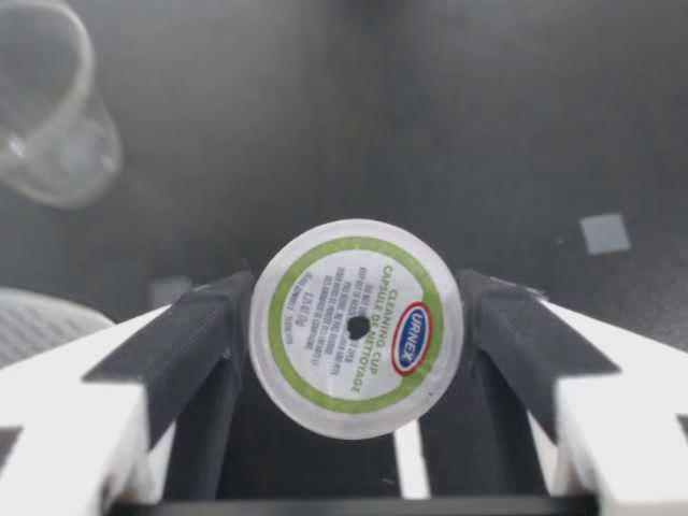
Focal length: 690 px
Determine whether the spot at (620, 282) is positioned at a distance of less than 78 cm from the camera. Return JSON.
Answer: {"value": true}
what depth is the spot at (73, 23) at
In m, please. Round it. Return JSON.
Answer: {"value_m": 0.32}
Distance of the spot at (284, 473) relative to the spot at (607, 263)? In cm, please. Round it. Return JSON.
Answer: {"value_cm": 17}
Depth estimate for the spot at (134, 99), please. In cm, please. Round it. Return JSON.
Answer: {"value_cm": 38}
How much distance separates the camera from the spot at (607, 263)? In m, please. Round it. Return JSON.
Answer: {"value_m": 0.32}
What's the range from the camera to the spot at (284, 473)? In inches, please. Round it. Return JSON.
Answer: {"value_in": 12}
